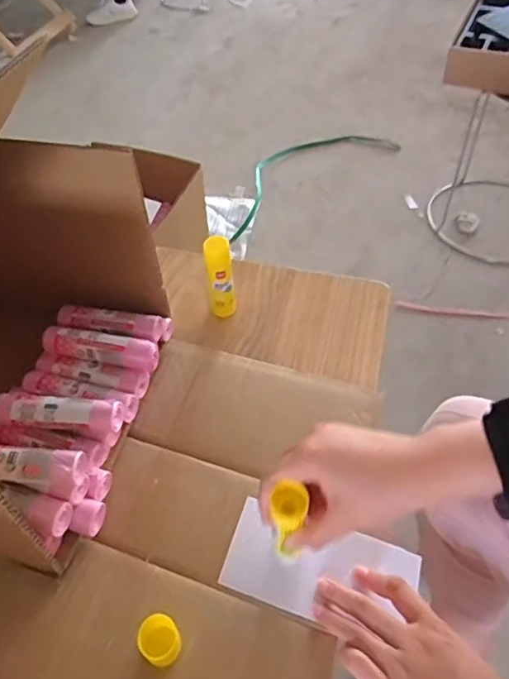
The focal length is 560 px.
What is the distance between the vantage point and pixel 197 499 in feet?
1.812

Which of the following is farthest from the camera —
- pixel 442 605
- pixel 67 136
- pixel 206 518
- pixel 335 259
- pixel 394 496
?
pixel 67 136

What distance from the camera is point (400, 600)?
469 mm

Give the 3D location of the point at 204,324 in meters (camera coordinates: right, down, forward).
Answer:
(-0.063, -0.020, 0.699)

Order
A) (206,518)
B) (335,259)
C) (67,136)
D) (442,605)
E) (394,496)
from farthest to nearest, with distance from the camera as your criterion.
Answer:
(67,136) > (335,259) > (442,605) > (206,518) > (394,496)

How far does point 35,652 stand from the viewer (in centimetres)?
48.5

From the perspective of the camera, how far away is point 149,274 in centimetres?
61.6

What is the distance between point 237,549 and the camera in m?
0.527

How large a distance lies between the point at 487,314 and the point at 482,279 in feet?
0.405

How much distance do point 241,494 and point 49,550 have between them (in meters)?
0.178

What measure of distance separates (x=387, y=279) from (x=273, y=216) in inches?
13.70

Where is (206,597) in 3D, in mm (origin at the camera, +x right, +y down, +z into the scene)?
(-43, 217, 502)

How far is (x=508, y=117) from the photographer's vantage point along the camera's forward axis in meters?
1.707

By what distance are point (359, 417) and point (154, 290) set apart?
26.4 cm

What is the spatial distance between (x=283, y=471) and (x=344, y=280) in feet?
1.131

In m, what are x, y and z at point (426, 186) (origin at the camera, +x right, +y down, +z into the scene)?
(0.512, -0.459, 1.658)

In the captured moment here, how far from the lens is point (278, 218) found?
59.93 inches

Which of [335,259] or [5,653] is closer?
[5,653]

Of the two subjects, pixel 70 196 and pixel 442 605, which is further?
pixel 442 605

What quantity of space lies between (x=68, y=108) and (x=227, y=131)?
0.557 m

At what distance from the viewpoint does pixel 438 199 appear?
61.12 inches

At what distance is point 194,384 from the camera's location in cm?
62.5
